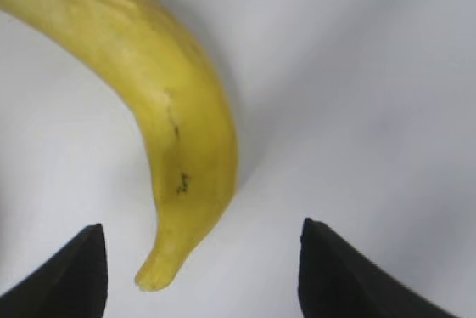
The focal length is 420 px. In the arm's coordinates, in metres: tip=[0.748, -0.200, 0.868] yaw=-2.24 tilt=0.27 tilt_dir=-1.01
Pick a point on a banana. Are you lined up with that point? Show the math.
Banana: pixel (105, 19)
Going straight down, the gripper lands at: (192, 218)
Offset right in the image ≈ -0.028 m
Offset up in the image ≈ 0.069 m
Image right, in the arm's axes = (cos(yaw), sin(yaw)) = (cos(-2.24), sin(-2.24)) = (-0.620, -0.784)
Image up, in the arm's axes = (-sin(yaw), cos(yaw)) = (0.784, -0.620)
Move = offset right × image right + offset up × image up = -0.028 × (-0.620, -0.784) + 0.069 × (0.784, -0.620) = (0.071, -0.021) m
Target = tip + move = (0.748, -0.200) + (0.071, -0.021) = (0.819, -0.221) m
Length of the move = √(0.071² + (-0.021)²) = 0.074 m
Lined up (within 0.02 m)? 0.074 ≥ 0.02, so no
